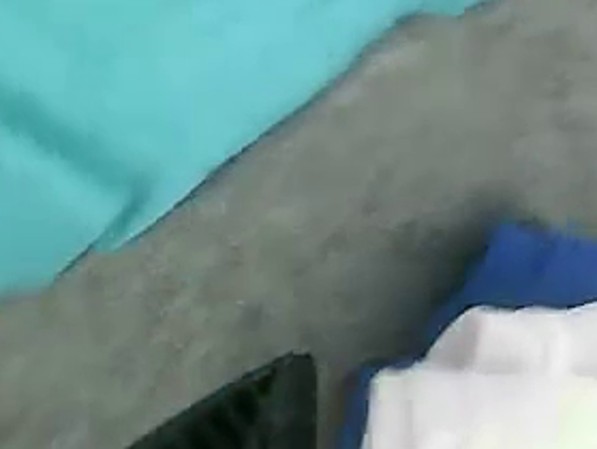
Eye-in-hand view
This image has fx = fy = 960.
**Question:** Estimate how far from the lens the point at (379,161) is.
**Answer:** 0.269 metres

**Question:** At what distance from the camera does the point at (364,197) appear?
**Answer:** 0.271 metres

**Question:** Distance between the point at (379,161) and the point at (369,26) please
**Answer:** 0.037 metres

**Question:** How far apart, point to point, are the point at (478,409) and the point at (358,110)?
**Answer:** 0.087 metres

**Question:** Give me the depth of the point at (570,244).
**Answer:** 0.274 metres

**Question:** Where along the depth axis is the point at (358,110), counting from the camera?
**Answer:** 0.264 metres

